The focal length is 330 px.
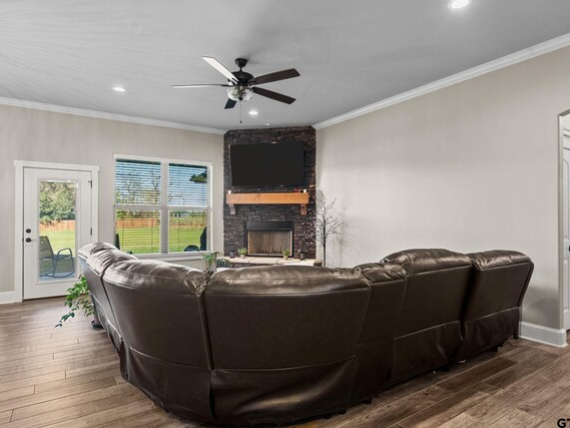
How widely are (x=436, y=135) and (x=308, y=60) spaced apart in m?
1.97

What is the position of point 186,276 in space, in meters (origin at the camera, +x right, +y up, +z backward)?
(-0.54, -0.34, -1.85)

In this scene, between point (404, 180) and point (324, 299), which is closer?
point (324, 299)

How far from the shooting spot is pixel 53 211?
5337 millimetres

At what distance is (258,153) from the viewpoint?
6.51 metres

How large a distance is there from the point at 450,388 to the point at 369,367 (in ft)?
2.62

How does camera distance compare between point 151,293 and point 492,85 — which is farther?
point 492,85

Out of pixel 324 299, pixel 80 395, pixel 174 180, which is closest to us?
pixel 324 299

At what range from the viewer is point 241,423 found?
6.27ft

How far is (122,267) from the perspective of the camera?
7.02 ft

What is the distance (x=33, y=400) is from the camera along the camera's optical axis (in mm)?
2303

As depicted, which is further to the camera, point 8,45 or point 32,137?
point 32,137

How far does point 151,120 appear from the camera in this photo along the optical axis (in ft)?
19.9

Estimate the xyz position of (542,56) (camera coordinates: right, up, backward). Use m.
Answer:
(2.62, 1.60, -3.38)

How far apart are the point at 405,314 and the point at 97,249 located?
2809 mm

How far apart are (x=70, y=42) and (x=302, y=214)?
4338mm

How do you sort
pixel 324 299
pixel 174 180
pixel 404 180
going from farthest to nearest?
pixel 174 180
pixel 404 180
pixel 324 299

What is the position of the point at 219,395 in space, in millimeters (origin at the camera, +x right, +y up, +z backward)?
(-366, -1019, -1876)

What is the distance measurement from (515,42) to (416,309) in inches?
115

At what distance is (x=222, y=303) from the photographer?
1765 mm

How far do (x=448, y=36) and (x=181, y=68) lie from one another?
2.89 m

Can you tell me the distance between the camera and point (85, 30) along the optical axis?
3.13 metres

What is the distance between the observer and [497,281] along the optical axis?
2.73 meters
